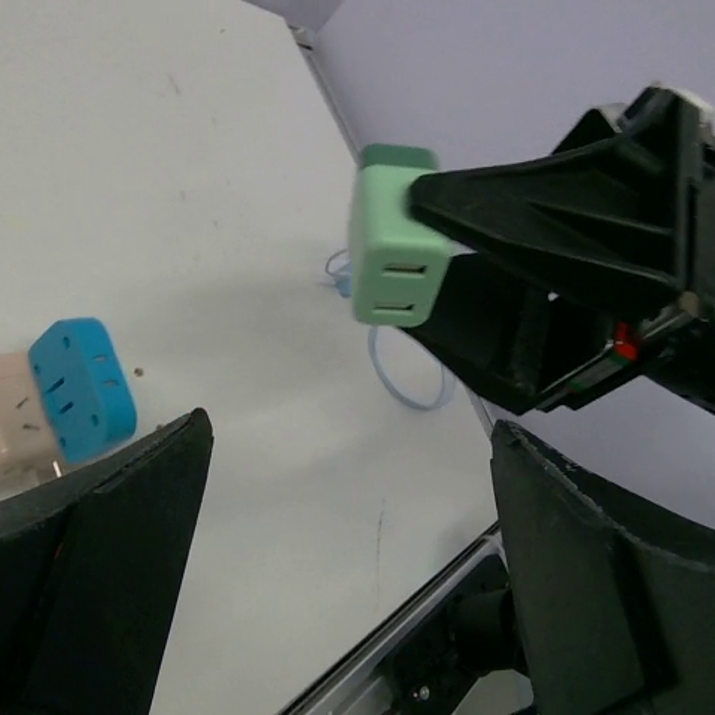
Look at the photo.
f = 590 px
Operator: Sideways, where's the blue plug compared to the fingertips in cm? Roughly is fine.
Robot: left 13
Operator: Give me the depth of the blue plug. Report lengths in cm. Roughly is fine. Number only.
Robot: 27
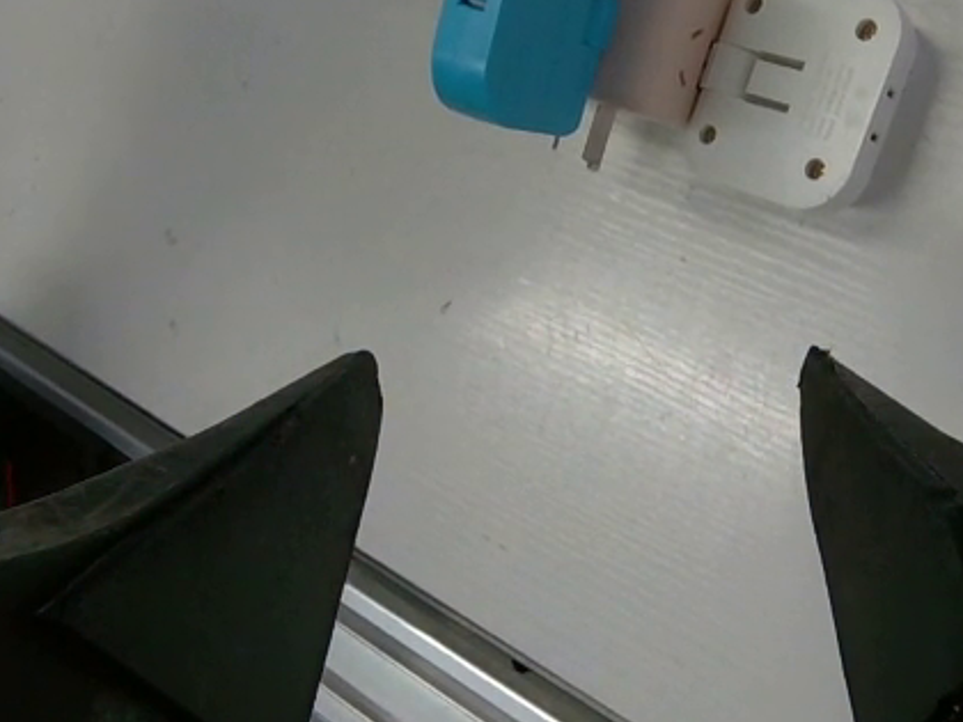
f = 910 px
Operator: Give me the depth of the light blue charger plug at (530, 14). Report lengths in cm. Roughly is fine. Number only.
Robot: 21
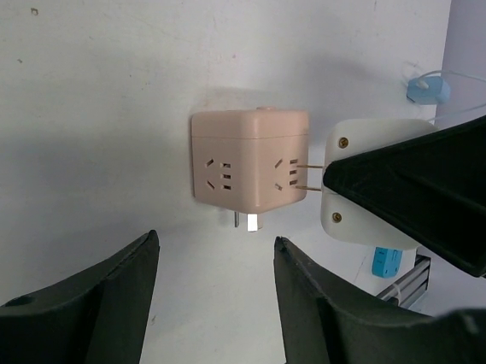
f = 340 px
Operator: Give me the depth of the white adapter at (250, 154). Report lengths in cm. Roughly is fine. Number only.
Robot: 18
